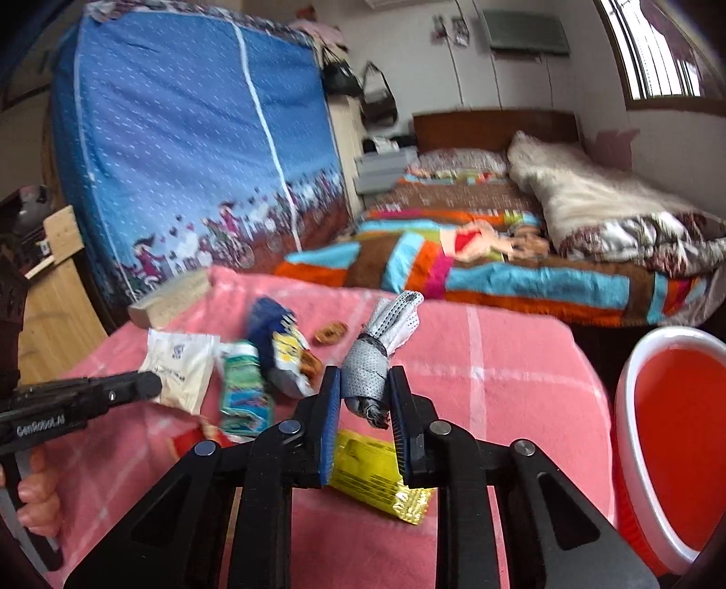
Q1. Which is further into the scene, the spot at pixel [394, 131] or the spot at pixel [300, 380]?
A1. the spot at pixel [394, 131]

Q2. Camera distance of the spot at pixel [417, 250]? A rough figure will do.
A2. 55 cm

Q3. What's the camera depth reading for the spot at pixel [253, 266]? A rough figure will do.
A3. 103 cm

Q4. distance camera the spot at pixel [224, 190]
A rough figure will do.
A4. 87 cm

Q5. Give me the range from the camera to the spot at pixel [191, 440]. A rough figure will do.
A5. 14 cm

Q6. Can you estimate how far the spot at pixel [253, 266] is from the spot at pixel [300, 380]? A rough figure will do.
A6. 96 cm

